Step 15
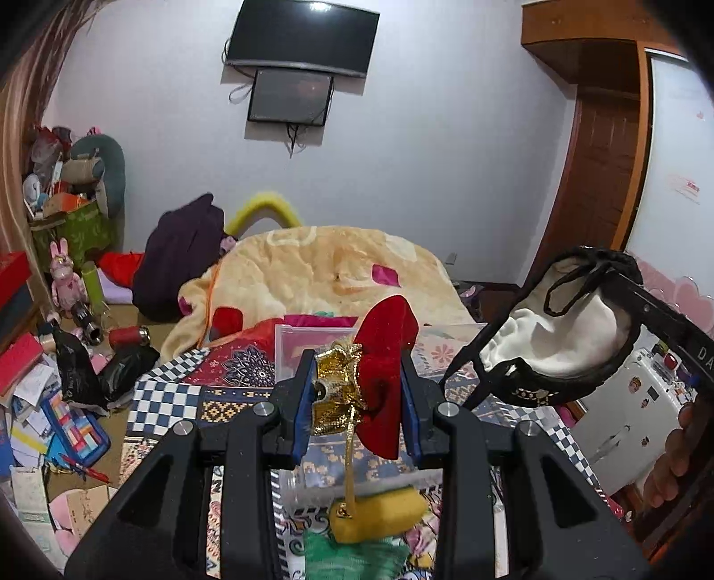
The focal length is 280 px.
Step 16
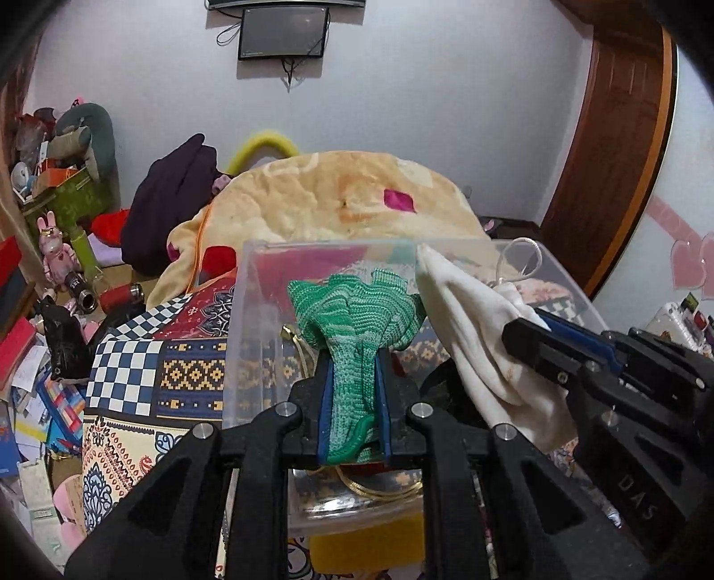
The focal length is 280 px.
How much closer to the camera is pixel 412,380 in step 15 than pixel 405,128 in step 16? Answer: 1216mm
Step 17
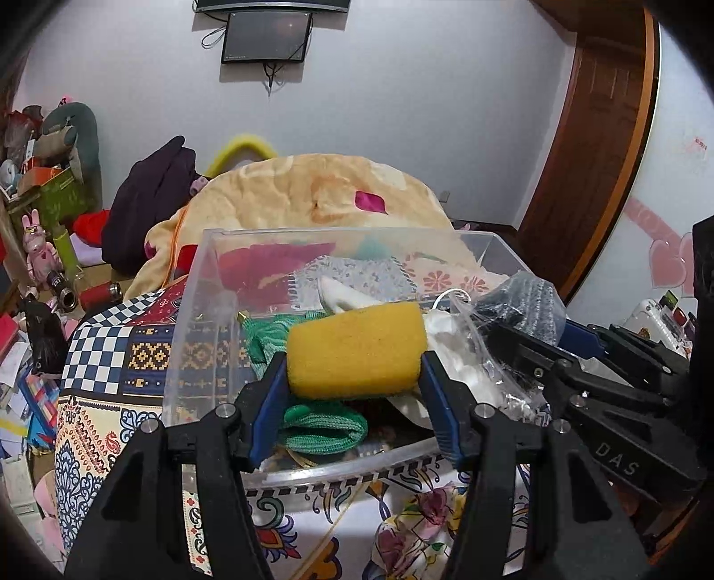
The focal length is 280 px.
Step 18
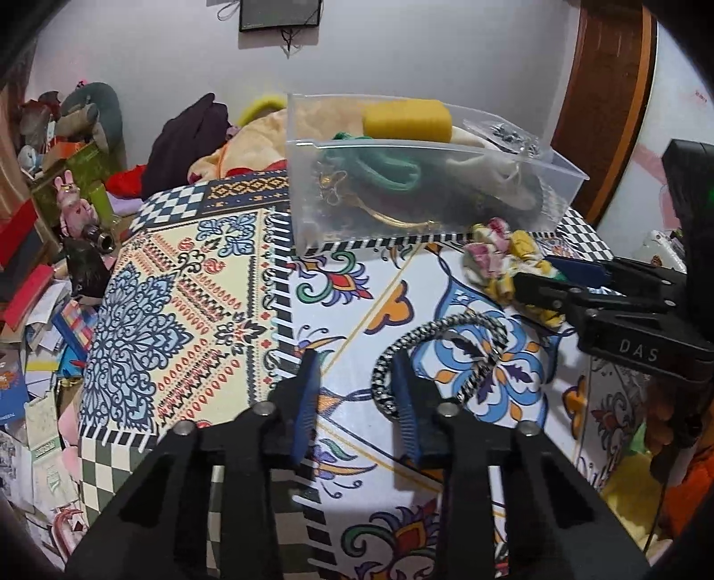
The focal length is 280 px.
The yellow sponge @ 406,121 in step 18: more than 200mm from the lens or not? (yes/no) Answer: no
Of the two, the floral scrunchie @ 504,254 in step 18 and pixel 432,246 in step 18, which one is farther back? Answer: pixel 432,246 in step 18
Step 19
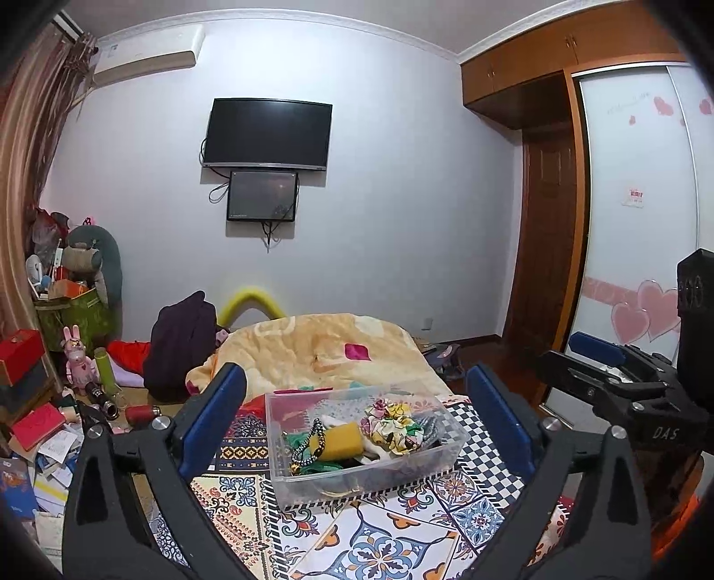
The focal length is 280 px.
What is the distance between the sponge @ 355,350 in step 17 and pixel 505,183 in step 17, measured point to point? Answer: about 2235mm
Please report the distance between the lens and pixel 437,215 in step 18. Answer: about 180mm
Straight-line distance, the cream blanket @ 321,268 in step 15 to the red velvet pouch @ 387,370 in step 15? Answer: about 655mm
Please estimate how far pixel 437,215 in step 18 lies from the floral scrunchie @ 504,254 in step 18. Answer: about 53mm
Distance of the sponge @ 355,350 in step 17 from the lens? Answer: about 109mm
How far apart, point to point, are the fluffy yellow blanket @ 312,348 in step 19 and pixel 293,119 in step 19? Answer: about 1280mm
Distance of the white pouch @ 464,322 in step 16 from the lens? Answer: about 120mm
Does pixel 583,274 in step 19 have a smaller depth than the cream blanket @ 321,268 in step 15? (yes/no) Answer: no
